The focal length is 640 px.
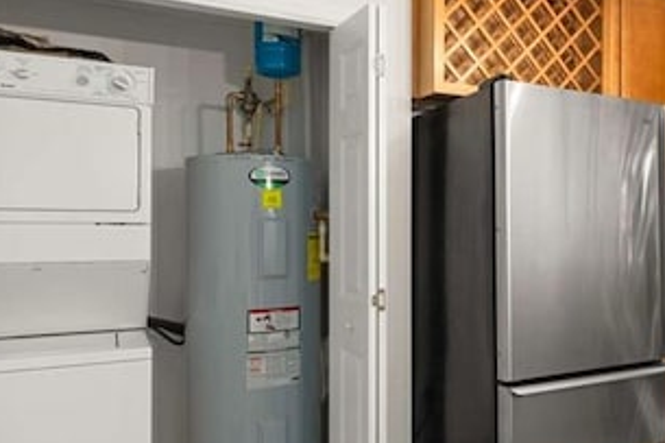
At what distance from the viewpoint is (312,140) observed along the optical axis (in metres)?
3.13

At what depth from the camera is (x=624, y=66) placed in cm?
277

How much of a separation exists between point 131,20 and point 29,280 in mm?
1320

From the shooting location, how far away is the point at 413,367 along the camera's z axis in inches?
102

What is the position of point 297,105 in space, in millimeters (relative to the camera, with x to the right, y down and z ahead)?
(-142, -555, 3199)

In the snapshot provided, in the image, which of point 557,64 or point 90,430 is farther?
point 557,64

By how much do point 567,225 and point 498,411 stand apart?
67 centimetres

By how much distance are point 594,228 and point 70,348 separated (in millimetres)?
1785

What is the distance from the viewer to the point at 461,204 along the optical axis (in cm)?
227

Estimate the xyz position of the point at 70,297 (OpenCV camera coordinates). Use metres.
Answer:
(-0.85, 0.26, 2.37)

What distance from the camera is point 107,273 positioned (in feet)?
7.70

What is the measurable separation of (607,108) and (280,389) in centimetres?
166

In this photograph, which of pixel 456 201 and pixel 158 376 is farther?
pixel 158 376

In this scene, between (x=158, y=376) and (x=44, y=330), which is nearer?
(x=44, y=330)

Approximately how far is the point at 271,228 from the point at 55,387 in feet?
2.94

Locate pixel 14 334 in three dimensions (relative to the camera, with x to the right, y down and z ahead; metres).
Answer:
(-1.03, 0.38, 2.39)

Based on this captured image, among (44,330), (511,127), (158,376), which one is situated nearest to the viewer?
(511,127)

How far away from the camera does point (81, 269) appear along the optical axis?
231cm

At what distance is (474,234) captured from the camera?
2176 millimetres

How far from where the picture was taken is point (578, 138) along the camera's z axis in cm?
211

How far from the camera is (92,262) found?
2306mm

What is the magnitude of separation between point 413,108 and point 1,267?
1516 mm

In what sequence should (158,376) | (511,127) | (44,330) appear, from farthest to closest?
(158,376) > (44,330) > (511,127)
